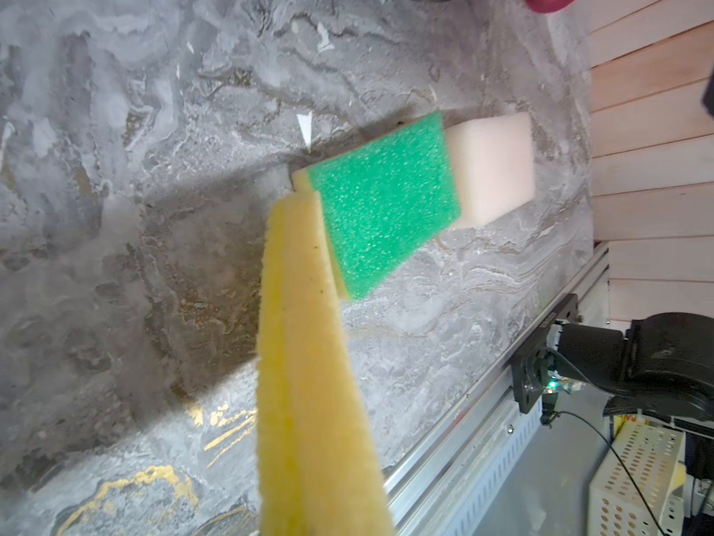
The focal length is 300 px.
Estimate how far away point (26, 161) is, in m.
0.098
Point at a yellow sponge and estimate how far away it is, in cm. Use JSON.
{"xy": [316, 445], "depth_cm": 7.2}
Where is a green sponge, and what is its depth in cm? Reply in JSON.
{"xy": [387, 192], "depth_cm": 16.9}
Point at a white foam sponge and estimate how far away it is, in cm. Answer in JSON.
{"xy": [491, 155], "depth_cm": 22.5}
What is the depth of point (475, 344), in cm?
27.8
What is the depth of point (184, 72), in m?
0.124
